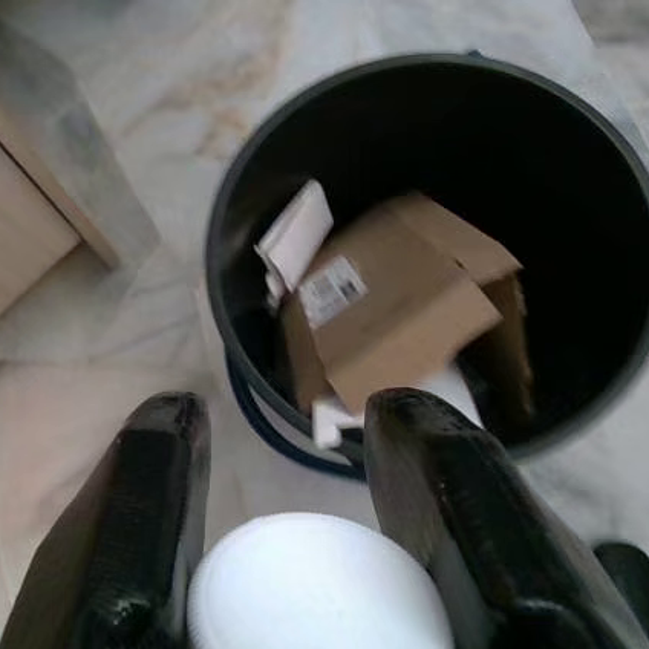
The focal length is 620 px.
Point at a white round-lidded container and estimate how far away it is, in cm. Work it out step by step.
Pixel: (322, 619)
Edges: (189, 623), (449, 623)
Apparent span = 449 - 189 = 260 px
Actual span ≈ 2.7 cm
Distance from the camera = focal length * actual span / apparent span = 620 * 2.7 / 260 = 6.4 cm
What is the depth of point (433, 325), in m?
0.39
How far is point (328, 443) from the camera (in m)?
0.38
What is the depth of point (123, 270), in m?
0.74
